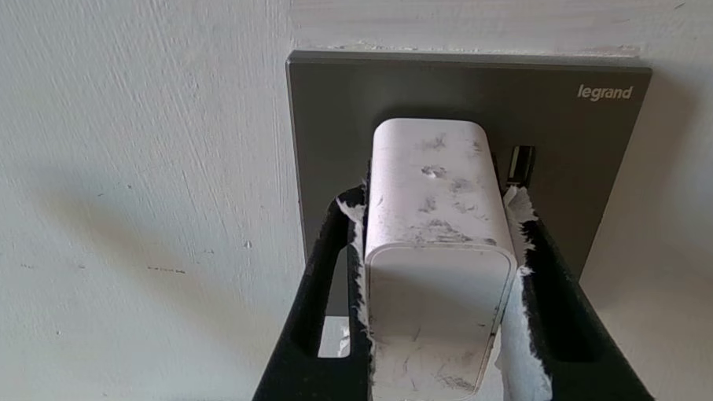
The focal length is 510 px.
Question: Quick check: how far is the dark grey wall socket at (465, 93) from point (281, 219)? Roughly is fine. Say it as you would aloud.
Answer: seven centimetres

Question: Check which of the dark grey wall socket at (465, 93) and the adapter at (431, 252) is farther from the camera.
Answer: the dark grey wall socket

Question: Compute the depth of point (192, 373) in camera coordinates. Roughly is fine. Say it as you would aloud.
Answer: twenty-one centimetres

Question: i need the depth for point (281, 219)
Roughly is fine. Say it as you would aloud.
Answer: seventeen centimetres

Question: Point (359, 123) — depth? Roughly is fine. Say it as you would aloud.
Answer: fourteen centimetres

